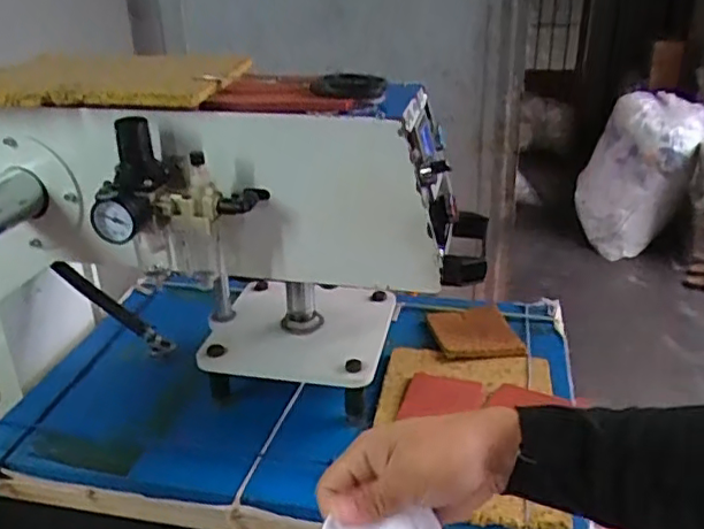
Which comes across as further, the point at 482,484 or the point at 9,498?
the point at 9,498

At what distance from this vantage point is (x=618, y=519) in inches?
16.50

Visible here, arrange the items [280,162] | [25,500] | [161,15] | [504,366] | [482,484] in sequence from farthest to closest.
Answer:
[161,15] → [504,366] → [25,500] → [280,162] → [482,484]

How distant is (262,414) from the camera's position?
0.700 metres

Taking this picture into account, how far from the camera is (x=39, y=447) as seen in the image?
67.3 cm

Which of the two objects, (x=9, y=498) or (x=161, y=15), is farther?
(x=161, y=15)

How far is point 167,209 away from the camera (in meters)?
0.571

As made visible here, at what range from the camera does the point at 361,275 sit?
0.618m

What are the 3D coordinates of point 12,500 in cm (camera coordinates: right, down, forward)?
(-35.9, 24.9, 69.5)

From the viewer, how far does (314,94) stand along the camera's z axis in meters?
0.580

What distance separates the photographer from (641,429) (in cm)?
42.5

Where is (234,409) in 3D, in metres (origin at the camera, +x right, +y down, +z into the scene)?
(-0.130, 0.161, 0.728)

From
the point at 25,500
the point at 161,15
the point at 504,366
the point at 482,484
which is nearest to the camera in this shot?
the point at 482,484

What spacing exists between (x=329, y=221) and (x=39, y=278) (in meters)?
0.422

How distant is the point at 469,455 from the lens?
40.4cm

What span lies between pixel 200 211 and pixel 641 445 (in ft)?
1.261

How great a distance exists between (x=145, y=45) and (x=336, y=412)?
1.291 metres

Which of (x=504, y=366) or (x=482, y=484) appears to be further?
(x=504, y=366)

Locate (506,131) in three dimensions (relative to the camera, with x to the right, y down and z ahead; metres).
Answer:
(0.345, -0.296, 1.468)

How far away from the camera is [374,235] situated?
0.595 meters

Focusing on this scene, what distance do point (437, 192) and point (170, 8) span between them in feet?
3.909

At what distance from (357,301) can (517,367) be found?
0.203 m

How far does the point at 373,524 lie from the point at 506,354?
0.427 m
